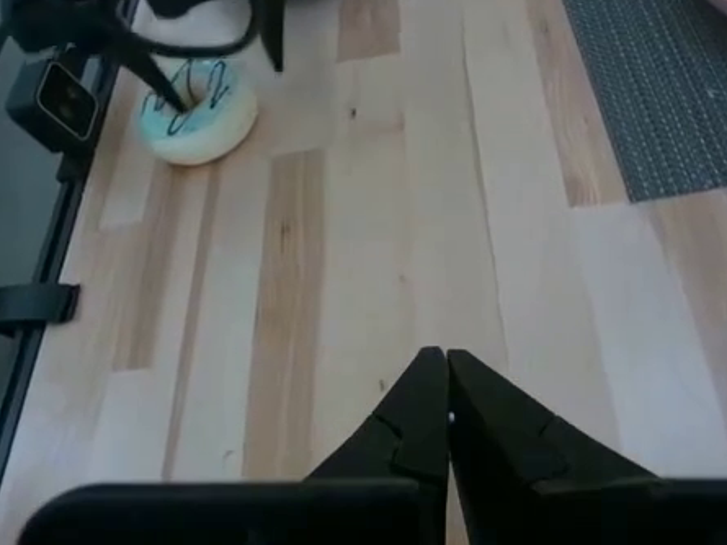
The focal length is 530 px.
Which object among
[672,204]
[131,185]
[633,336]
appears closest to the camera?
[633,336]

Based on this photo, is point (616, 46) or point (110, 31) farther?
point (616, 46)

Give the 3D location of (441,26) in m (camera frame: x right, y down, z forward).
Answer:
(0.055, -0.171, 0.367)

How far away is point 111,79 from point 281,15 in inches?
7.02

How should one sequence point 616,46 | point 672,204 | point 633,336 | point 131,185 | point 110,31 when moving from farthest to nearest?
point 131,185, point 616,46, point 110,31, point 672,204, point 633,336

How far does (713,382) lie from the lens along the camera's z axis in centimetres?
22.3

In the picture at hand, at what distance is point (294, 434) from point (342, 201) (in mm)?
138

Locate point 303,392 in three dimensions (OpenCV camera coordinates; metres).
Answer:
(-0.031, 0.062, 0.273)

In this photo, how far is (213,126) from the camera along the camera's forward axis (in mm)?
343

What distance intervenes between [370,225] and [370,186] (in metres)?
0.028

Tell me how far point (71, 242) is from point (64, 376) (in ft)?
0.320

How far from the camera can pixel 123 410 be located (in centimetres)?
29.6

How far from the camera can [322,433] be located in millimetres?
260

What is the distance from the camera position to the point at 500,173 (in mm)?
301

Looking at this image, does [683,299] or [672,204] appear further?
[672,204]

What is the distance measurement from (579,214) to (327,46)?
0.737 ft

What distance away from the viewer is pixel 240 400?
0.917ft

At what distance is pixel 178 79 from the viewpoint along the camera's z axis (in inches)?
14.65

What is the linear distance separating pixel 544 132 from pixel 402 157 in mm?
85

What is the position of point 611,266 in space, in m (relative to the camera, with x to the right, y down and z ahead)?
(0.125, -0.003, 0.259)

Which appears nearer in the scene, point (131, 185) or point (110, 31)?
point (110, 31)

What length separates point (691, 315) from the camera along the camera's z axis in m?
0.237

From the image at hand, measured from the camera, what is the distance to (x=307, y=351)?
283 mm
